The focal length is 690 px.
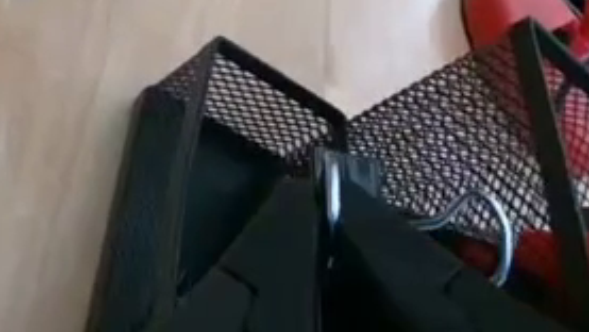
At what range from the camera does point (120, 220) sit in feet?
0.595

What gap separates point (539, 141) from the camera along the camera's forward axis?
0.163 metres

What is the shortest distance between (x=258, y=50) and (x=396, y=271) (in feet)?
0.640

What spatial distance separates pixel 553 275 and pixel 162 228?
85mm

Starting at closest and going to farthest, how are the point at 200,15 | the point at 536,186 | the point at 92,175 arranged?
the point at 536,186 → the point at 92,175 → the point at 200,15

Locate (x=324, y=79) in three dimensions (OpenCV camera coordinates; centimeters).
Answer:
(1.2, -3.6, 28.4)

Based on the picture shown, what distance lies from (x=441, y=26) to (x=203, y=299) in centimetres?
35.0

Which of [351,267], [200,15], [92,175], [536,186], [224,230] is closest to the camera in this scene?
[351,267]

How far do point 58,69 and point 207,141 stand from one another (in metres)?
0.052

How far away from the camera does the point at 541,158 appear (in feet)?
0.524

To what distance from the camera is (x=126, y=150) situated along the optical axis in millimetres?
196

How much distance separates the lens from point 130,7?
0.716 ft

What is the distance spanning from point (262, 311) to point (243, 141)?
161mm

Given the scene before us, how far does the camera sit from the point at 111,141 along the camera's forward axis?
19.4cm

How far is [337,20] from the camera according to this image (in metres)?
0.312

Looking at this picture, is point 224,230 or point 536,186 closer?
point 536,186

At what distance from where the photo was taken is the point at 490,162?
17.4 cm

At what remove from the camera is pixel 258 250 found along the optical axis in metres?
0.079

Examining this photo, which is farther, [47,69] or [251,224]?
[47,69]

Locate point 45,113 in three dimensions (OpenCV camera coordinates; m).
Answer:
(-0.068, -0.014, 0.181)

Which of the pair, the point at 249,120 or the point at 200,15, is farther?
the point at 200,15

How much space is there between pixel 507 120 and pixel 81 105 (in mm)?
114

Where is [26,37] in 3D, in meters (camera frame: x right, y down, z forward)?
(-0.075, -0.036, 0.185)
